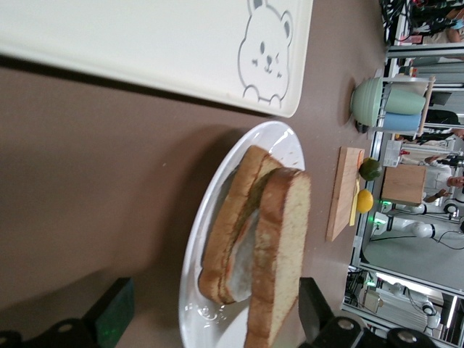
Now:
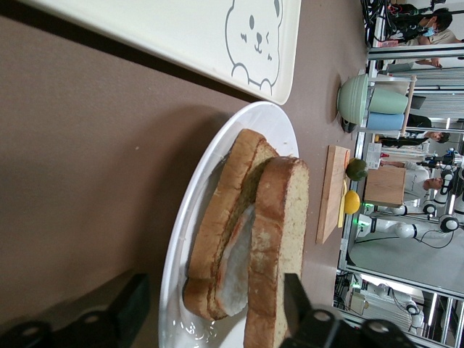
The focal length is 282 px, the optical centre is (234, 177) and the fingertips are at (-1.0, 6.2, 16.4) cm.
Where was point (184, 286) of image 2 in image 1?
[199, 275]
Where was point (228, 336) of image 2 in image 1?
[235, 319]
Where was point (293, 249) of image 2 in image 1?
[292, 248]
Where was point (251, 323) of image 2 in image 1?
[254, 308]
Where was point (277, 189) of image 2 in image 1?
[277, 198]
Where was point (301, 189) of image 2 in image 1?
[301, 196]
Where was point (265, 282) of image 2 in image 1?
[265, 274]
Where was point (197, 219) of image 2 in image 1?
[211, 220]
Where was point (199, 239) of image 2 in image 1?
[212, 237]
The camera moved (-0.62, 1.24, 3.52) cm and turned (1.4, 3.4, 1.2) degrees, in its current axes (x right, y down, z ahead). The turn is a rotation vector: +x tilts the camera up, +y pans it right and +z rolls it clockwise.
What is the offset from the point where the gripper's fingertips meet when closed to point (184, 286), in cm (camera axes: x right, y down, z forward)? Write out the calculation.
Same point in image 1: (199, 275)
Lens distortion: small
Corrected for the turn = (199, 275) rotated by (-1.4, -3.4, -1.2) degrees = (184, 285)
Parallax in y = 285 − 286 = -1 px, too small to triangulate
Depth by eye ≈ 18.4 cm
Right of the camera = (x − centre x) × depth ÷ focal length = (184 − 234) × 18.4 ÷ 282 = -3.3 cm
Down from the camera = (y − centre y) × depth ÷ focal length = (286 − 177) × 18.4 ÷ 282 = 7.1 cm
Offset = (right, down, depth) − fingertips = (-3.3, 7.1, 18.4) − (-1.0, 6.2, 16.4) = (-2.3, 0.9, 2.0) cm
Between the fingers? no
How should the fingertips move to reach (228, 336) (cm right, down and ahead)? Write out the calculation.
Same point in image 1: (235, 319)
Lens distortion: small
Corrected for the turn = (235, 319) rotated by (-1.4, -3.4, -1.2) degrees = (221, 328)
Parallax in y = 328 − 336 = -8 px, too small to triangulate
Depth by eye ≈ 23.4 cm
Right of the camera = (x − centre x) × depth ÷ focal length = (228 − 234) × 23.4 ÷ 282 = -0.5 cm
Down from the camera = (y − centre y) × depth ÷ focal length = (336 − 177) × 23.4 ÷ 282 = 13.2 cm
Offset = (right, down, depth) − fingertips = (-0.5, 13.2, 23.4) − (-1.0, 6.2, 16.4) = (0.5, 7.0, 7.0) cm
Between the fingers? no
